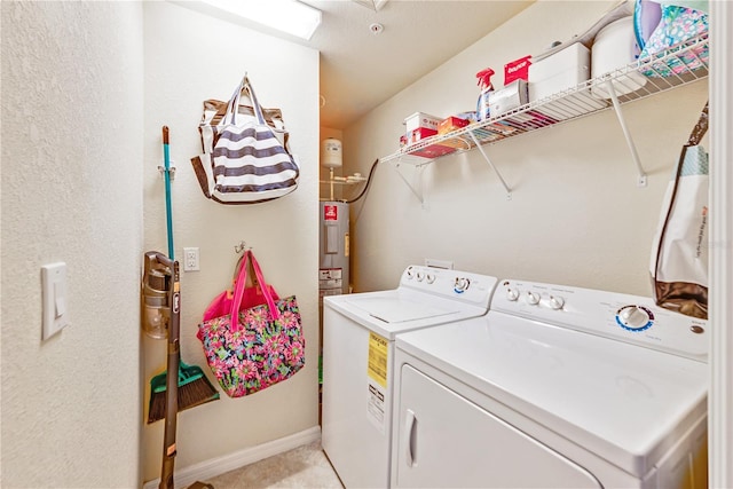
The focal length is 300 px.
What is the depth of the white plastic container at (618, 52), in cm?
106.5
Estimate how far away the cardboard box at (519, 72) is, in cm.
138.9
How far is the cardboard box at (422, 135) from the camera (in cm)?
183.2
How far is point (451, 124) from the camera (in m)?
1.629
